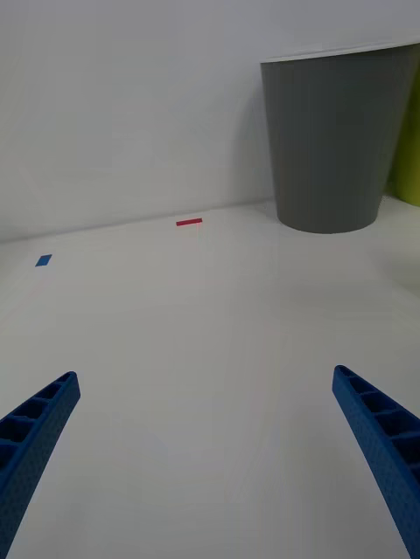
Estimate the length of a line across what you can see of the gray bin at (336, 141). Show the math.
True size ≈ 23.4 cm
Edge pixels: (339, 51), (359, 229)
Size in the image = √((359 − 339)² + (229 − 51)²) = 179 px
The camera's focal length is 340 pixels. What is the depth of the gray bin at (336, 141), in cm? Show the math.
Distance = focal length × true size / size in the image = 340 × 23.4 / 179 = 44.4 cm
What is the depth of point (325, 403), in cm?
25.6
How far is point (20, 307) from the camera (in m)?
0.437
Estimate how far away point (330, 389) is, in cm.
26.8
